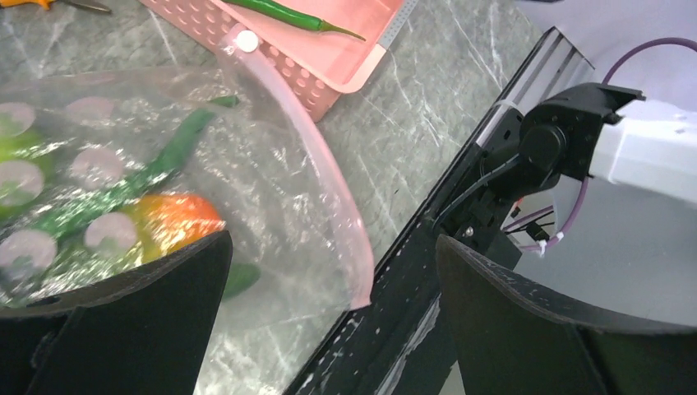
- does the tool need to go right to center on the orange-green mango @ (168, 223)
Answer yes or no.
- No
- How far should I advance the hand so its fingertips are level with the orange-green mango @ (168, 223)?
- 4.8 cm
